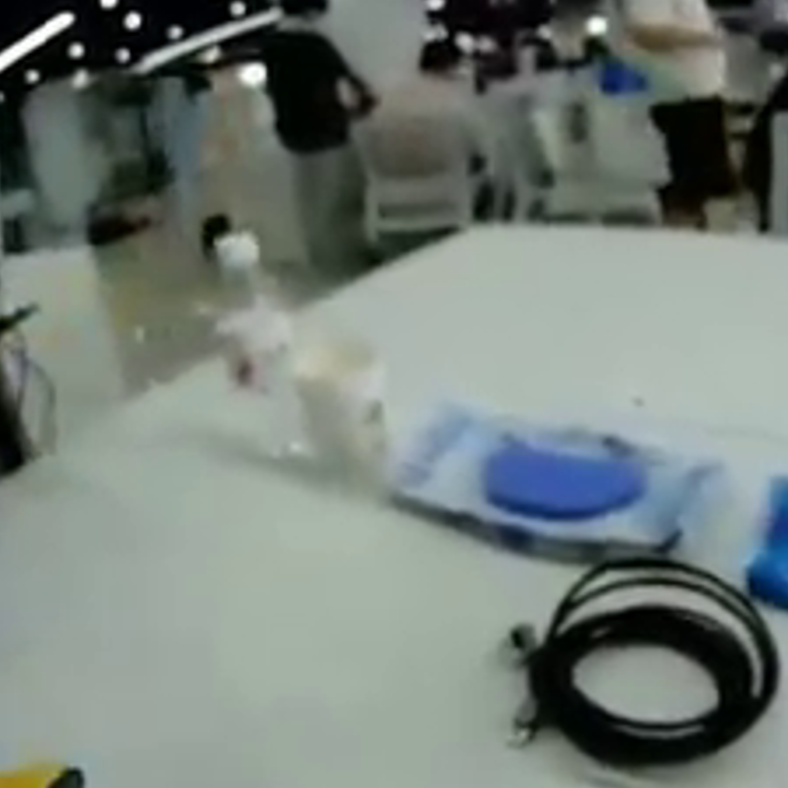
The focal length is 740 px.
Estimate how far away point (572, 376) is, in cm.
63.7
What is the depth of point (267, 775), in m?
0.299
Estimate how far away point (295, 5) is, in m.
3.069
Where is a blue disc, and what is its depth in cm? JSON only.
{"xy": [544, 485], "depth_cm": 46.8}
